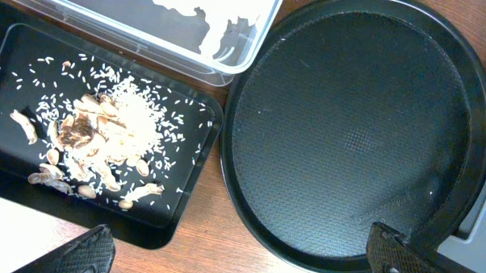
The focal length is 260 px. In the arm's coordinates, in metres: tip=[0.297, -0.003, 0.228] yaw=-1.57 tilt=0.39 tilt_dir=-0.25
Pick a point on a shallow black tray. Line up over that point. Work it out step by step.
Shallow black tray: at (22, 39)
Spot straight below the gripper: (223, 158)
Error right in the picture ≈ -0.225 m
Error up in the picture ≈ 0.132 m
Picture right, in the arm's axes = (cos(yaw), sin(yaw)) = (cos(-1.57), sin(-1.57)) = (0.001, -1.000)
Picture up, in the arm's axes = (-sin(yaw), cos(yaw)) = (1.000, 0.001)
Move = error right × picture right + error up × picture up = -0.225 × (0.001, -1.000) + 0.132 × (1.000, 0.001) = (0.132, 0.225) m
New position = tip + move = (0.297, -0.003) + (0.132, 0.225) = (0.429, 0.222) m
Length of the move = √(0.132² + 0.225²) = 0.261 m
Already lined up (within 0.02 m)? 0.261 ≥ 0.02, so no
